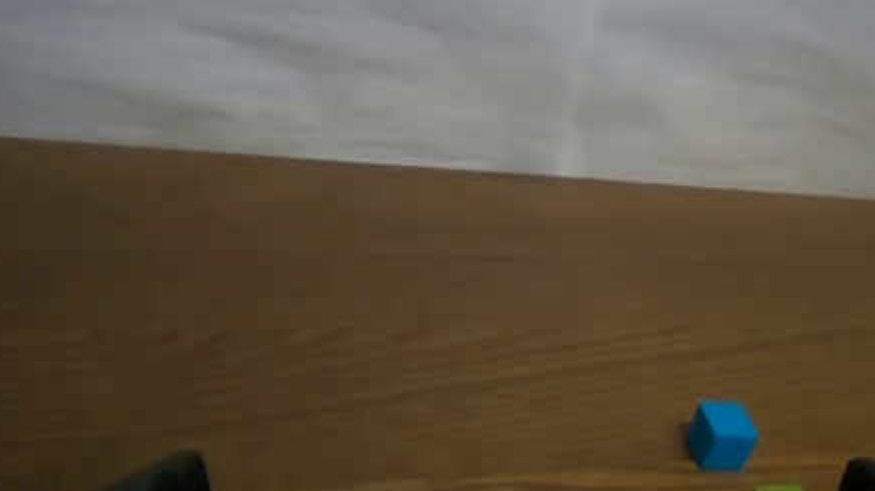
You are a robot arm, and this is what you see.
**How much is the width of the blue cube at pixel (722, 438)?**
It's about 3.7 centimeters across.

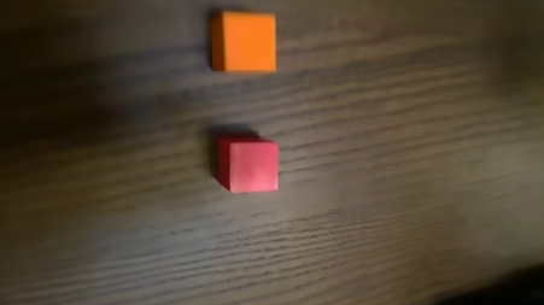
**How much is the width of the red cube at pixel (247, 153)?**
It's about 3.1 centimeters across.

